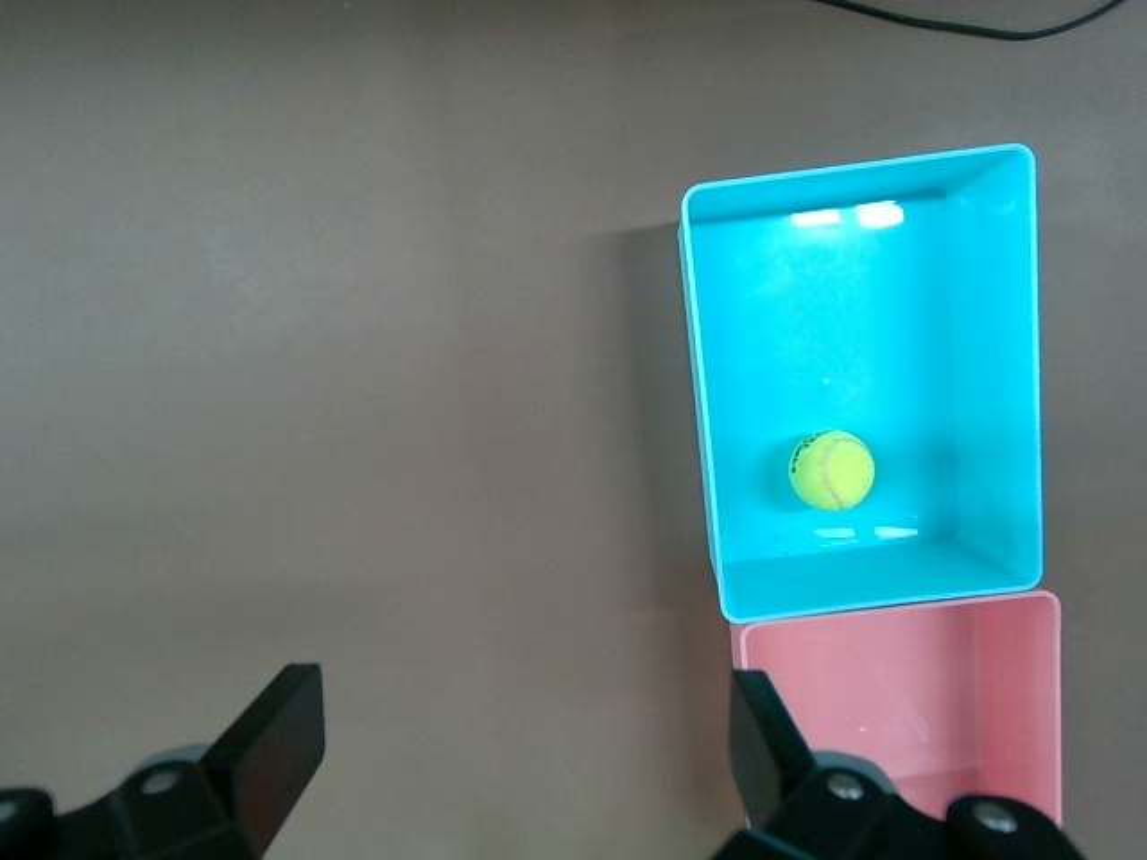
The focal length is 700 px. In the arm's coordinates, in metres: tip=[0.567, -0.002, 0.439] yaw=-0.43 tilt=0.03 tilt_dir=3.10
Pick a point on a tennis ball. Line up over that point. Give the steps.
Tennis ball: pixel (830, 466)
Going straight down, the gripper lands at: (576, 436)
Offset right in the picture ~ 0.201 m
Offset up in the picture ~ -0.018 m
Picture right, in the arm's axes = (cos(yaw), sin(yaw)) = (cos(-0.43), sin(-0.43)) = (0.909, -0.417)
Picture up, in the arm's axes = (-sin(yaw), cos(yaw)) = (0.417, 0.909)
Move = offset right * picture right + offset up * picture up = 0.201 * (0.909, -0.417) + (-0.018) * (0.417, 0.909) = (0.175, -0.100) m
Goal = tip + move = (0.567, -0.002) + (0.175, -0.100) = (0.742, -0.102) m
Distance to move = sqrt(0.175**2 + (-0.100)**2) = 0.202 m
Lined up before moving (within 0.02 m)? 0.202 >= 0.02, so no
